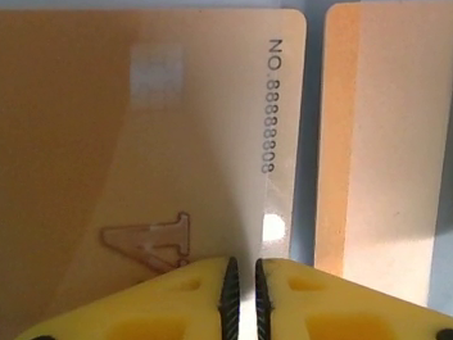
With the card as the reference, is the wallet to its left or right in the image?
left

In which vertical direction, as seen in the image, should the gripper move to get closer to the card?
up

